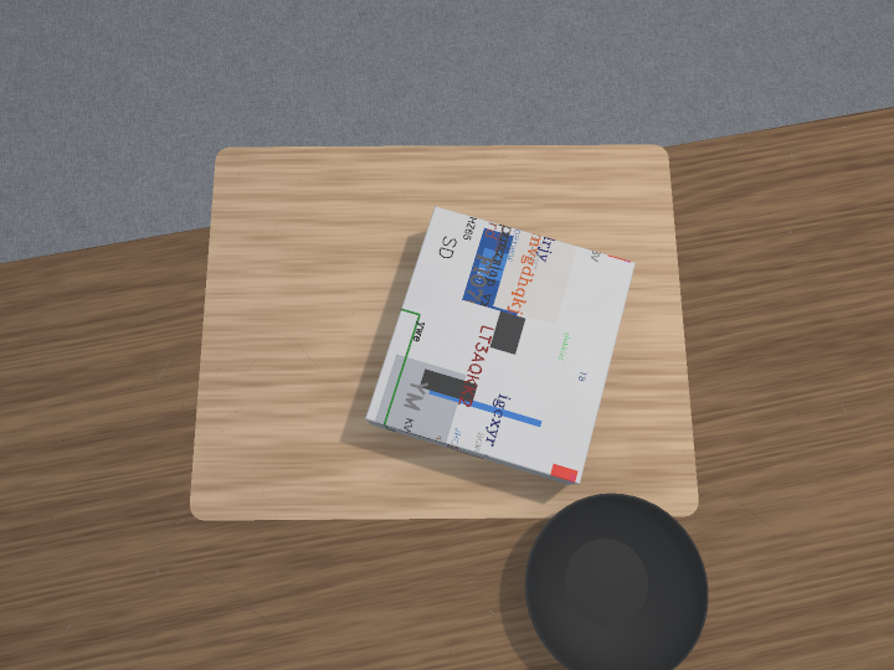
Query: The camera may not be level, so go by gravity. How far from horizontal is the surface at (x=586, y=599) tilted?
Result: 0 degrees
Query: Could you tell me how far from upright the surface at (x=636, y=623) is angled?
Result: 65 degrees
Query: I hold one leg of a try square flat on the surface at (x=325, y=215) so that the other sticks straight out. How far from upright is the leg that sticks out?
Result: 0 degrees
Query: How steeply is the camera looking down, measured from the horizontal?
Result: 77 degrees
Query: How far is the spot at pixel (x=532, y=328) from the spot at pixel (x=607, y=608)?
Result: 21.4 centimetres
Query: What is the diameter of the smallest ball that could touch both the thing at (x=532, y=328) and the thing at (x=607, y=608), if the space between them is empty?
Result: 1.1 centimetres
